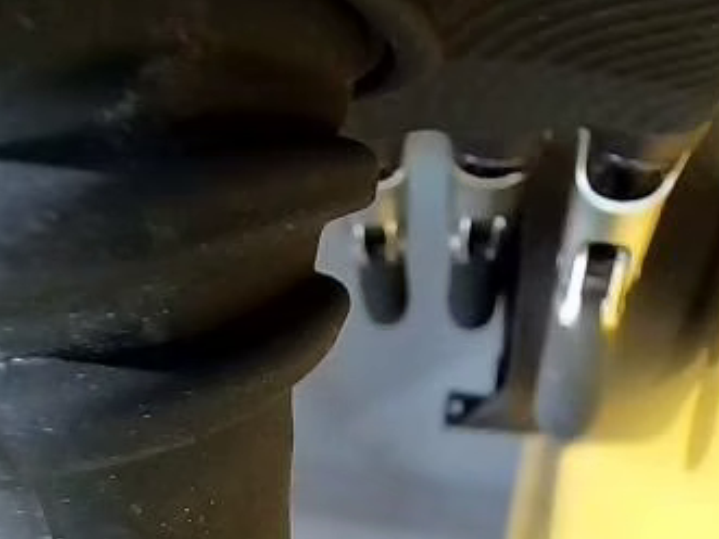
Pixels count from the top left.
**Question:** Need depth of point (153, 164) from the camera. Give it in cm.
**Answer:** 5.2 centimetres.

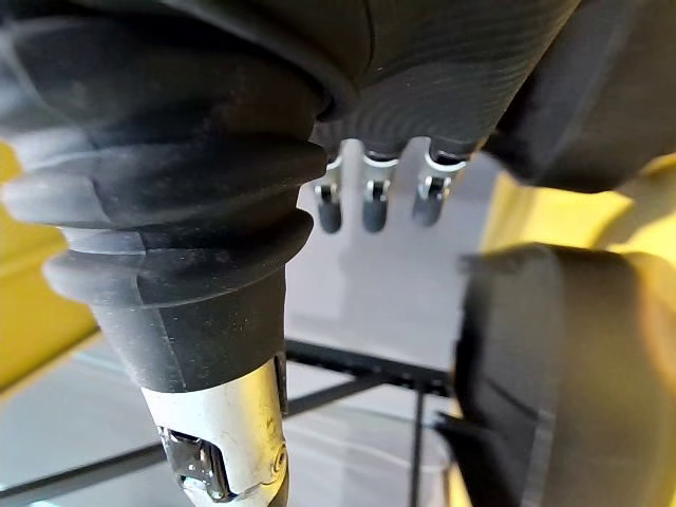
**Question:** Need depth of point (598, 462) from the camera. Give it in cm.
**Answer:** 10.0 centimetres.

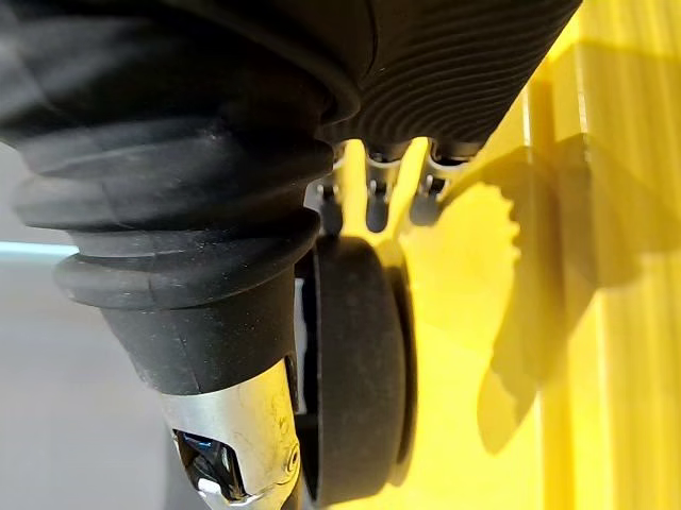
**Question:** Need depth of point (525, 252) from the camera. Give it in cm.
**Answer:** 13.5 centimetres.

